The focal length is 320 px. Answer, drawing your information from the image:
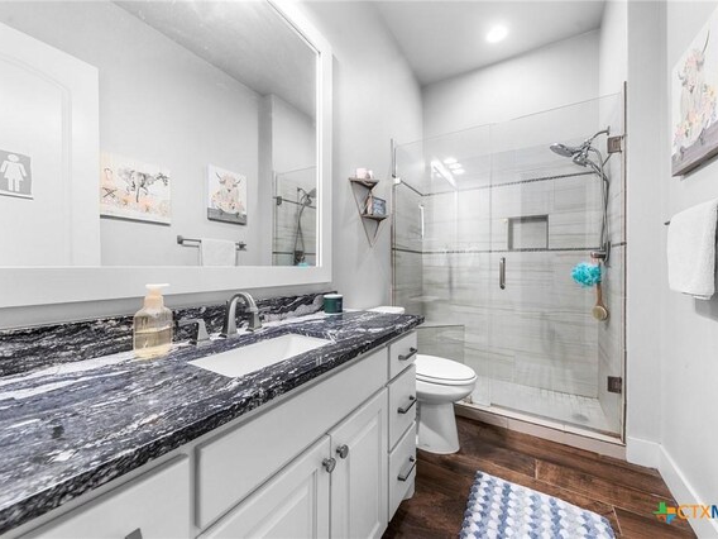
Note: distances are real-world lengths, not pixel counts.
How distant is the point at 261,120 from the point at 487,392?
228 cm

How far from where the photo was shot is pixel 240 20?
1273mm

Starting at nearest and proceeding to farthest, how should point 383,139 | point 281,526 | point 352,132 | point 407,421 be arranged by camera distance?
point 281,526 → point 407,421 → point 352,132 → point 383,139

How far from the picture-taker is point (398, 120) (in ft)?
8.64

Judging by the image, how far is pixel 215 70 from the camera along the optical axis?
119cm

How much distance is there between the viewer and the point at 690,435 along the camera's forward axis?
1.36 metres

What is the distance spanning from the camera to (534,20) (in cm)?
237

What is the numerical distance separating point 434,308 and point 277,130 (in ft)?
6.44

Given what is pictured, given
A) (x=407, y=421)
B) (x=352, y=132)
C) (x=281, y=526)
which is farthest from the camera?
(x=352, y=132)

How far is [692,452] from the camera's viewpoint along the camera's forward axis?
4.42 feet

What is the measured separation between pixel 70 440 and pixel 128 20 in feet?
3.65

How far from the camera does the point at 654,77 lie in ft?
5.45

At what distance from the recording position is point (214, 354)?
923 millimetres

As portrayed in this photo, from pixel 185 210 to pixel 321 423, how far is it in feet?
2.65

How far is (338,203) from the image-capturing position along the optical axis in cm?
184

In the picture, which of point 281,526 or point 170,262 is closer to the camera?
point 281,526

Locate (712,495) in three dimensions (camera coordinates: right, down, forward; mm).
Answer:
(1299, 829, 1186)

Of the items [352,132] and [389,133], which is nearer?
[352,132]

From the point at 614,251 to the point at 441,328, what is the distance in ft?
4.17

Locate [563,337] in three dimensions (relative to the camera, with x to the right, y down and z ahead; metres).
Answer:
(1.52, 0.50, 2.40)

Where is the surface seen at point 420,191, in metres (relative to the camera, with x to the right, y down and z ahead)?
(0.54, -0.68, 2.81)

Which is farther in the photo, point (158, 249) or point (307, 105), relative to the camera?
point (307, 105)

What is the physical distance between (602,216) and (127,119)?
8.66ft
